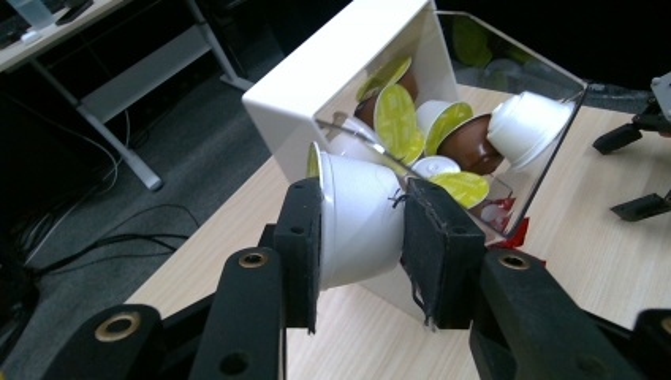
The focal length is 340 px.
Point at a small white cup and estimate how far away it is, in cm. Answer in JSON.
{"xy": [529, 117], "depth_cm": 21.0}
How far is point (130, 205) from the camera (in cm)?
168.2
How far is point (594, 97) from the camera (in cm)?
127.2
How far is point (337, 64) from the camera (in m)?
0.21
